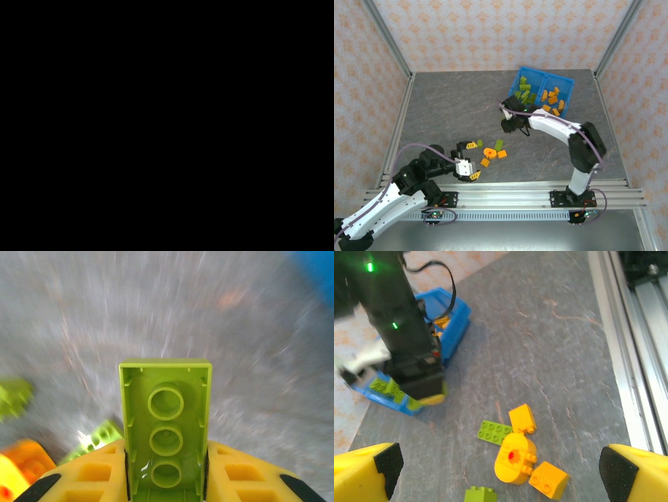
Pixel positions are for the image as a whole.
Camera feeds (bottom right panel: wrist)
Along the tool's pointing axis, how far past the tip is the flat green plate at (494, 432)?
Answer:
18.8 centimeters.
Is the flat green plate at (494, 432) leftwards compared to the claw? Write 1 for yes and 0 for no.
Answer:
1
